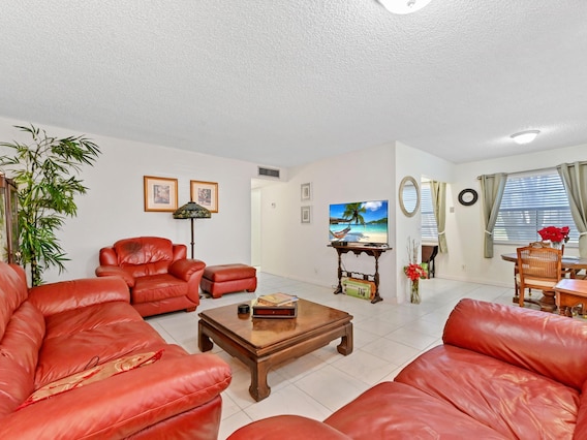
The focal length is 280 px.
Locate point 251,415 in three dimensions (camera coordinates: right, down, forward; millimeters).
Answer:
(-256, 1202, 1697)

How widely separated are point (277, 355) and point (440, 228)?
506 centimetres

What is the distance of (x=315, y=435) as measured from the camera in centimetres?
76

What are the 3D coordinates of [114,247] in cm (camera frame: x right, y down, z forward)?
(-248, 38, 385)

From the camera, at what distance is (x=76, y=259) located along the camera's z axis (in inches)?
147

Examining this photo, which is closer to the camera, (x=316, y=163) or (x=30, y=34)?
(x=30, y=34)

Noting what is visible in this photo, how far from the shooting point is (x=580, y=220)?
13.5ft

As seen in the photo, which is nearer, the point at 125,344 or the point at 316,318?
the point at 125,344

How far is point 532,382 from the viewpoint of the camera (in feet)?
4.11

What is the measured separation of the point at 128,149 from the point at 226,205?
177cm

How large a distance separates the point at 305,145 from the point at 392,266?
228cm

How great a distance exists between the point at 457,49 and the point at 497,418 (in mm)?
2190

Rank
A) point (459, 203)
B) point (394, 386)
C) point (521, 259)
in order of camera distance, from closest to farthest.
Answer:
point (394, 386) < point (521, 259) < point (459, 203)

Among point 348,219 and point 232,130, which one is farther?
point 348,219

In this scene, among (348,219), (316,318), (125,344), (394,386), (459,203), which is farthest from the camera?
(459,203)

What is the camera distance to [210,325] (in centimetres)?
233

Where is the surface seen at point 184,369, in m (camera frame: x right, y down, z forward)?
(-0.39, 0.53, 0.99)

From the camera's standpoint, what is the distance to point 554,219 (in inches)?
176

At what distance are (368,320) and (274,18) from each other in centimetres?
311

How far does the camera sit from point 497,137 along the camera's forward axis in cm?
388

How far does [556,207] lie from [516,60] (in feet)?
12.1

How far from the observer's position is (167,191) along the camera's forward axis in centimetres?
449

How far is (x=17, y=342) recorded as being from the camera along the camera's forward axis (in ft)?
4.28
